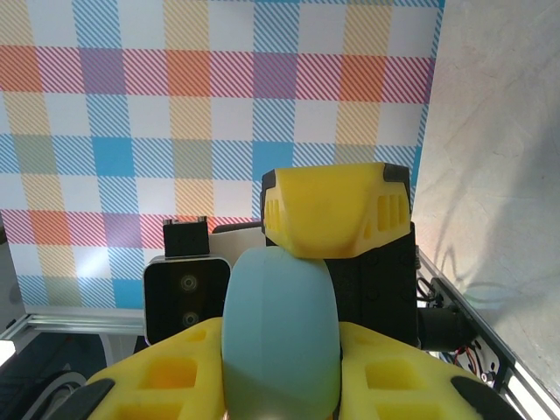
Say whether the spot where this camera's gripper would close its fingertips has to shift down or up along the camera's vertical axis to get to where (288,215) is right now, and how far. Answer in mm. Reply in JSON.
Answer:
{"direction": "up", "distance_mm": 34}

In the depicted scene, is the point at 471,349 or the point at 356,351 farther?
the point at 471,349

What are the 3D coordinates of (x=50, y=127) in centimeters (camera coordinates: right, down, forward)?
(-48.7, -18.1, 73.6)

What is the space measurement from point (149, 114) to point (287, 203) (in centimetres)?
70.6

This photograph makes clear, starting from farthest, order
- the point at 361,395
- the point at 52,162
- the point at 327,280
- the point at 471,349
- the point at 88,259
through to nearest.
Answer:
the point at 88,259
the point at 52,162
the point at 471,349
the point at 327,280
the point at 361,395

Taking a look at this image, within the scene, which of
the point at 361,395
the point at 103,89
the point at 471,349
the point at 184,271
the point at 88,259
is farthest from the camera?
the point at 88,259

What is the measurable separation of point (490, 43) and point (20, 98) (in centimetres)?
86.7

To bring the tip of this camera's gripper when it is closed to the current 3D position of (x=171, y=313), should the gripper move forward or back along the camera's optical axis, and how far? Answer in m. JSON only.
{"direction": "forward", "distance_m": 0.067}

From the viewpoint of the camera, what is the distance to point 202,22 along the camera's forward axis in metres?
0.661

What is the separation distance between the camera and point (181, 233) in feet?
0.568

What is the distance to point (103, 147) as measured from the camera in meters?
0.745

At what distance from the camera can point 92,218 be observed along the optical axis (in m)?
0.800

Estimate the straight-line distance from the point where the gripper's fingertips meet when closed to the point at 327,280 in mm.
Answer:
22

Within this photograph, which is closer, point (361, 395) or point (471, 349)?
point (361, 395)

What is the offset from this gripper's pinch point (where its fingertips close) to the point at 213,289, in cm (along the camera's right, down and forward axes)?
(-3.1, 0.2, 7.1)

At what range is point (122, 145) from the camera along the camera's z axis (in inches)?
29.20

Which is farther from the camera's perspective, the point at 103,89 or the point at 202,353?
the point at 103,89

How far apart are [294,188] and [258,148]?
65.1cm

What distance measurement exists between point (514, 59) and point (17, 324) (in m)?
1.154

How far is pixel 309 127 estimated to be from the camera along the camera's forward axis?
0.721 meters

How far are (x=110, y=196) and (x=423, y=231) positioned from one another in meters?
0.673

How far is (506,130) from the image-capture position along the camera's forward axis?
0.418 meters

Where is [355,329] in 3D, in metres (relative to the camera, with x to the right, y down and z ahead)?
(0.020, 0.029, 0.085)

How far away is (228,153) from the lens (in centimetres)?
74.1

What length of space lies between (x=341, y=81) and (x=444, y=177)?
0.279 meters

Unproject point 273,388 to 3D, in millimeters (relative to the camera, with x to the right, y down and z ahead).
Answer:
(-1, 38, 74)

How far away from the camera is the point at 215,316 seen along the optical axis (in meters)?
0.163
